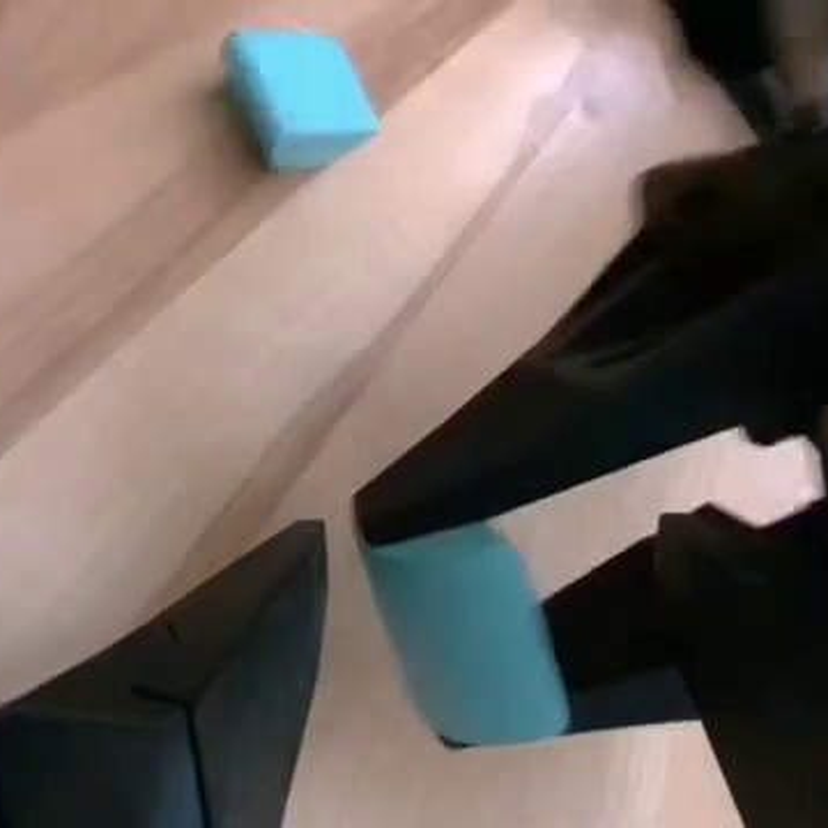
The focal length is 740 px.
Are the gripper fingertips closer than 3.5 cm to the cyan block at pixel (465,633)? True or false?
true
